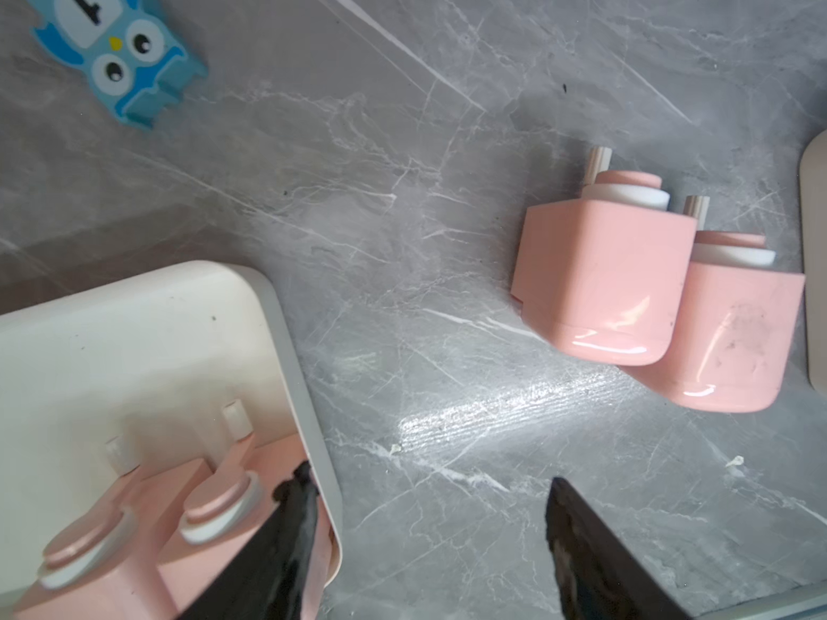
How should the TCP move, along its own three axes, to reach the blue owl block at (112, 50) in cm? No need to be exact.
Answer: 15 left, 11 up, 14 forward
